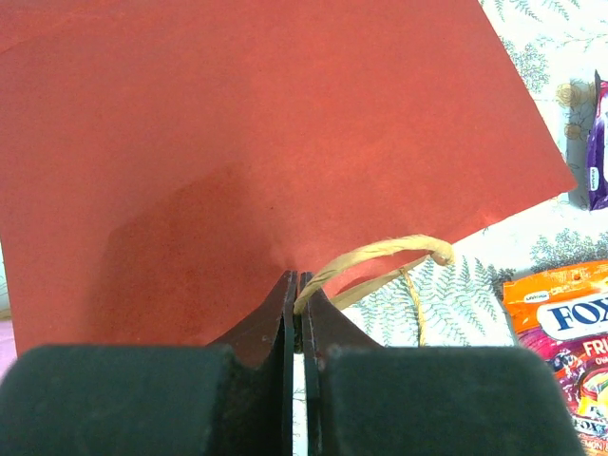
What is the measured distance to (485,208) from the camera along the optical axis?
0.19 metres

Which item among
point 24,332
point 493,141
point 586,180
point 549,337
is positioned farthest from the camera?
point 586,180

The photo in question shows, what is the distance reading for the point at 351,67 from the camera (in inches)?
7.85

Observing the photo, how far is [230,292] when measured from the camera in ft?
0.55

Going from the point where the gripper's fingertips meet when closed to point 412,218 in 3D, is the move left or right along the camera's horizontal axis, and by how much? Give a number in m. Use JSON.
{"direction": "right", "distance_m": 0.055}

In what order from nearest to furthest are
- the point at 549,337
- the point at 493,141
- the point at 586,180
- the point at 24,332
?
1. the point at 24,332
2. the point at 493,141
3. the point at 549,337
4. the point at 586,180

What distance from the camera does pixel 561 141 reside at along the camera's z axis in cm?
36.9

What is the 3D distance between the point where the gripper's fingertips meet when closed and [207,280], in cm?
4.6

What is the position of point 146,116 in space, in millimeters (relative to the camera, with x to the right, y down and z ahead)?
(-83, -60, 190)

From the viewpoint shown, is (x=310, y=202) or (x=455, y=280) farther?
(x=455, y=280)

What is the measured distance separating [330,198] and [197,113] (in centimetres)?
8.2

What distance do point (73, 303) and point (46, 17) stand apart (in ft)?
0.54

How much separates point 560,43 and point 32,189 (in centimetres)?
49.0

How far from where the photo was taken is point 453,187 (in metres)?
0.19

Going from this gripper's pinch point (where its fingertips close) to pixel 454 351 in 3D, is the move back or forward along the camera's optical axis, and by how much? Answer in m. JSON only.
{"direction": "back", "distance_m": 0.115}

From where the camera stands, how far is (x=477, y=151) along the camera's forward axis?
19.5 centimetres

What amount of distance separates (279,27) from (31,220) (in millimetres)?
164

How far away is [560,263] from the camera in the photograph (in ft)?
1.15

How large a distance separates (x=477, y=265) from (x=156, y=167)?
0.29m

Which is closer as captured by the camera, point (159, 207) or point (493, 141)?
point (159, 207)

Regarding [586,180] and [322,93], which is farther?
[586,180]

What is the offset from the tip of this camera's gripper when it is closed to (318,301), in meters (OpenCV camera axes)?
(0.007, 0.002, -0.040)

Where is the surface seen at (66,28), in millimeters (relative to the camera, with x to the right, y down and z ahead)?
(-136, -115, 206)

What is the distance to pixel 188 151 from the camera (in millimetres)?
182

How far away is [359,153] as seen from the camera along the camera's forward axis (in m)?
0.18

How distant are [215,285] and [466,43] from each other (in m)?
0.20

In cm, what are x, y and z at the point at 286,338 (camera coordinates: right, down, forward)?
(-0.5, 2.6, 9.2)
